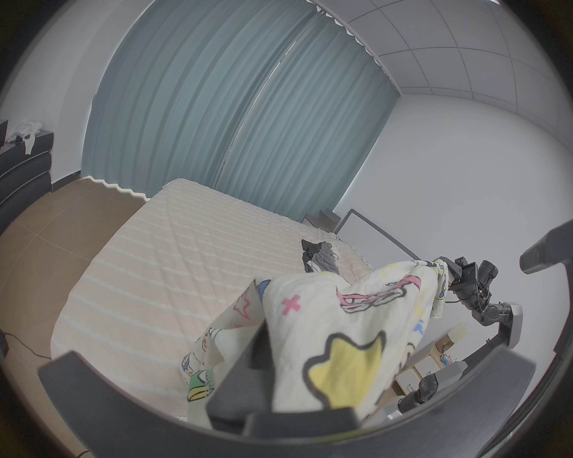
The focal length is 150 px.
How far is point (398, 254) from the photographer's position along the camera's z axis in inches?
52.73

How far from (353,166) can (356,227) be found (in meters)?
0.91

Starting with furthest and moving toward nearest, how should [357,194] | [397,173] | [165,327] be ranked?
[357,194], [397,173], [165,327]

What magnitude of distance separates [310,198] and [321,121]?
99.9 cm

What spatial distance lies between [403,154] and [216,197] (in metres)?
2.18

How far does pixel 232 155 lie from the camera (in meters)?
1.45

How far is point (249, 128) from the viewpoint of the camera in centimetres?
136.5

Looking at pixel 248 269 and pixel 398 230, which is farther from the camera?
pixel 398 230

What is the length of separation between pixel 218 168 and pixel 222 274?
1.26m

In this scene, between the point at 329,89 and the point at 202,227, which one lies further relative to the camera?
the point at 329,89

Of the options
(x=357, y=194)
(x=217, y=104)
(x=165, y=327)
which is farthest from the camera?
(x=357, y=194)

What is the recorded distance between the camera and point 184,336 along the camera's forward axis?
0.32 metres

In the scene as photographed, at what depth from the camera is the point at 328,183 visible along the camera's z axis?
206.1 centimetres

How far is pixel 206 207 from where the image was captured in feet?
3.25

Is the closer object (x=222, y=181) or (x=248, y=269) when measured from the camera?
(x=248, y=269)

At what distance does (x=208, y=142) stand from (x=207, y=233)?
1.08m

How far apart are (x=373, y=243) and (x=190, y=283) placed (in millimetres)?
1755

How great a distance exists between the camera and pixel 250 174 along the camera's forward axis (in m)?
1.63

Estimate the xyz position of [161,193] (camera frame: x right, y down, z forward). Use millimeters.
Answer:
(-818, -231, 832)

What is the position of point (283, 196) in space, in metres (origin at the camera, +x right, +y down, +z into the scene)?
(-0.037, -0.408, 1.924)

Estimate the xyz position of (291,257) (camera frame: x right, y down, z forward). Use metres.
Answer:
(0.031, 0.191, 1.005)

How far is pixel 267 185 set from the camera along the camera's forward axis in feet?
5.83

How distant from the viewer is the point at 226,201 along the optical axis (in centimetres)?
126.4
